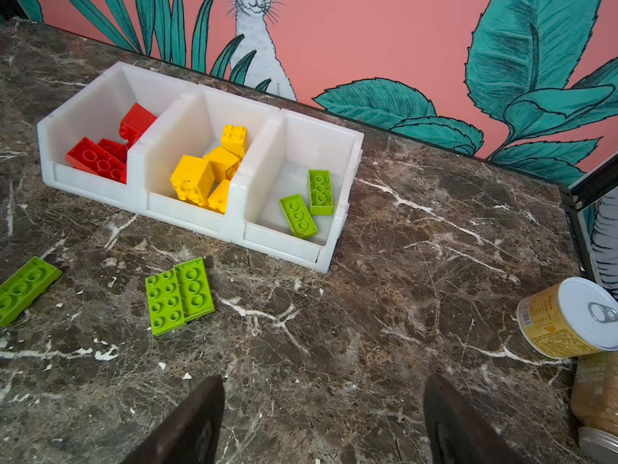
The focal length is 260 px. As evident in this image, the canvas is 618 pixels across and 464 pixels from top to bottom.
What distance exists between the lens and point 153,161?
0.318m

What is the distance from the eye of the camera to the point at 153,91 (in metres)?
0.398

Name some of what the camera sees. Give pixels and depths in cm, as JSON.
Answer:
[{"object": "green bin", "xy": [287, 243], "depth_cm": 30.5}, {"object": "containers", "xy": [138, 161], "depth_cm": 30.5}]

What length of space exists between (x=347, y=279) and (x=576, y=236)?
421 millimetres

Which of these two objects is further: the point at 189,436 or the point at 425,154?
the point at 425,154

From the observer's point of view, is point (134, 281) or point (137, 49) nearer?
point (134, 281)

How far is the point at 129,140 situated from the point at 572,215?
2.395 feet

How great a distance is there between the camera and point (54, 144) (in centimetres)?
32.8

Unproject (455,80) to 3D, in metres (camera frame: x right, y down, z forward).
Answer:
(0.246, -0.236, 0.428)

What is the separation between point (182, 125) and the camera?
1.148 ft

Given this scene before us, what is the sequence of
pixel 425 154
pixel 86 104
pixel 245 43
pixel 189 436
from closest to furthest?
pixel 189 436 → pixel 86 104 → pixel 425 154 → pixel 245 43

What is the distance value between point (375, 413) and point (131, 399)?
0.787 feet

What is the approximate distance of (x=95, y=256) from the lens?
32.5 centimetres

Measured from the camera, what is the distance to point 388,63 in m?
0.444

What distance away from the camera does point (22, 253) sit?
0.321 m

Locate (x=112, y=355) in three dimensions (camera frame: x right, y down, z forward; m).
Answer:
(-0.200, 0.118, 0.272)

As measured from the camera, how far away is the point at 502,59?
38.9 centimetres

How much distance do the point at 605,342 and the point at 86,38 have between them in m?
0.934
